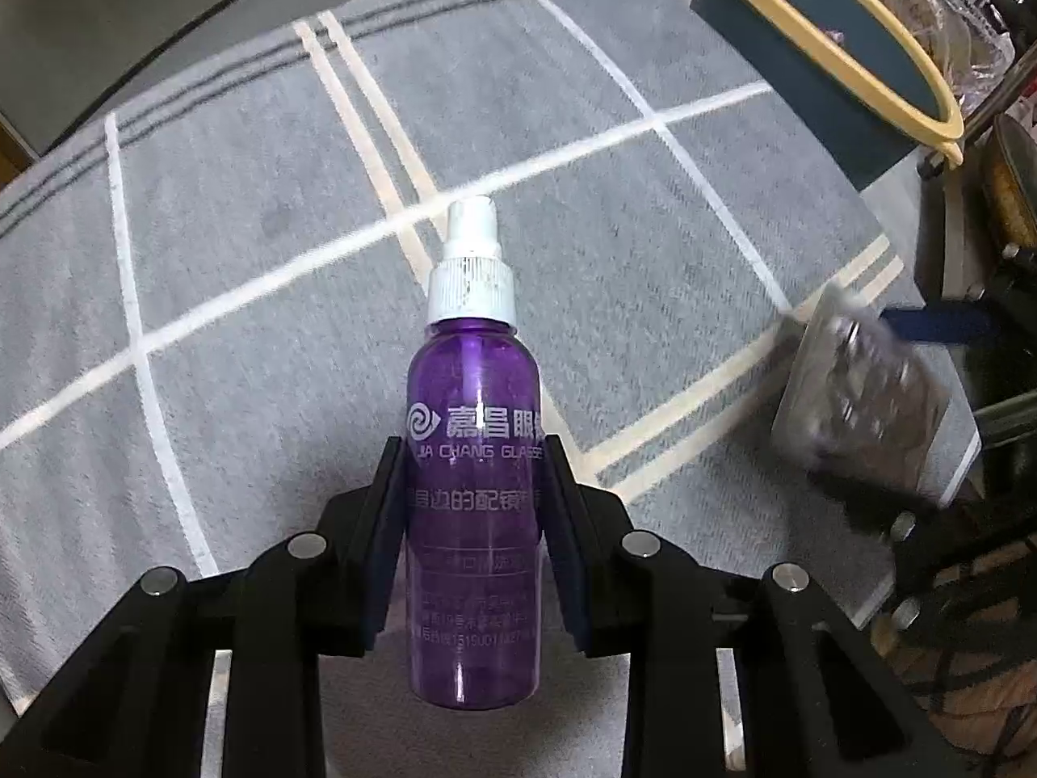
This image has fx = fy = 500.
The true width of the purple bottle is one inch.
